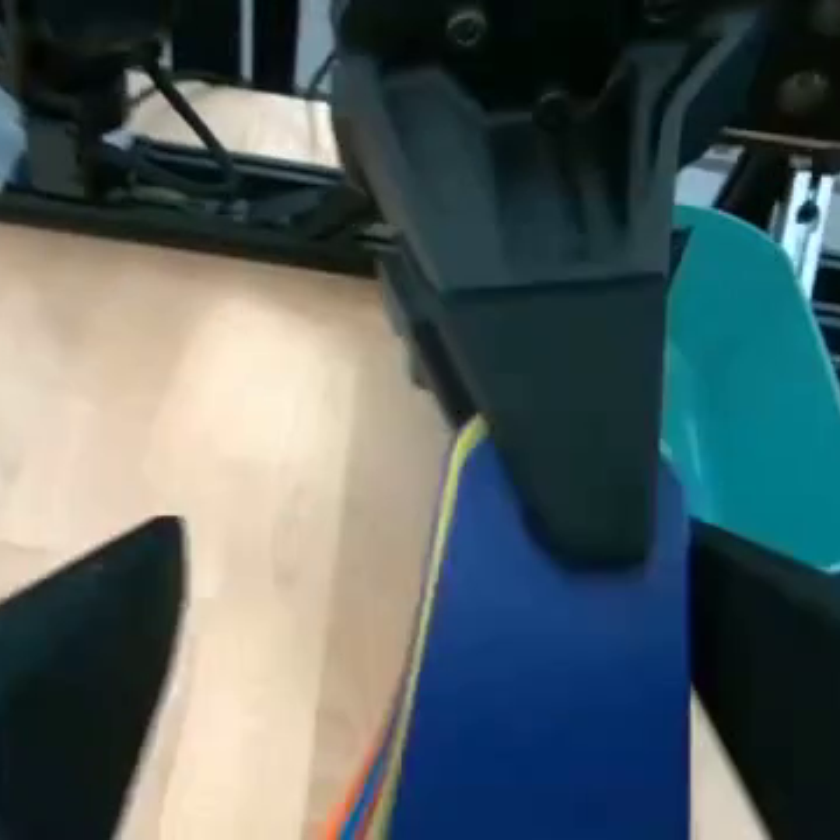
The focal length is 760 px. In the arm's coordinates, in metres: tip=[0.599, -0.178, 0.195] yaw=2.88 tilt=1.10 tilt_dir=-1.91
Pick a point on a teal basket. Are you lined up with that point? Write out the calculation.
Teal basket: at (766, 400)
Where the gripper would land if lowered straight down: (421, 558)
Offset right in the picture ~ 0.196 m
Offset up in the picture ~ 0.178 m
Picture right, in the arm's axes = (cos(yaw), sin(yaw)) = (cos(2.88), sin(2.88)) = (-0.966, 0.259)
Picture up, in the arm's axes = (-sin(yaw), cos(yaw)) = (-0.259, -0.966)
Move = offset right * picture right + offset up * picture up = 0.196 * (-0.966, 0.259) + 0.178 * (-0.259, -0.966) = (-0.235, -0.121) m
Target = tip + move = (0.599, -0.178) + (-0.235, -0.121) = (0.364, -0.299) m
Length of the move = sqrt((-0.235)**2 + (-0.121)**2) = 0.264 m
Lined up (within 0.02 m)? 0.264 >= 0.02, so no
